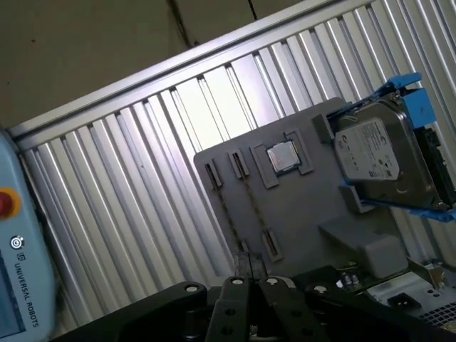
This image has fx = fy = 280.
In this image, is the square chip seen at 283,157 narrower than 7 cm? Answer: Yes.
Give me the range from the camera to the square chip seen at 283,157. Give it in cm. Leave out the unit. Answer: 34.7
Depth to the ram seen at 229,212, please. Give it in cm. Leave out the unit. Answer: 36.0
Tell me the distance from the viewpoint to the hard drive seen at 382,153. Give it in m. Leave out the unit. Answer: 0.255
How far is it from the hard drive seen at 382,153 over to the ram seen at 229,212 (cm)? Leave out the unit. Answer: 18.6
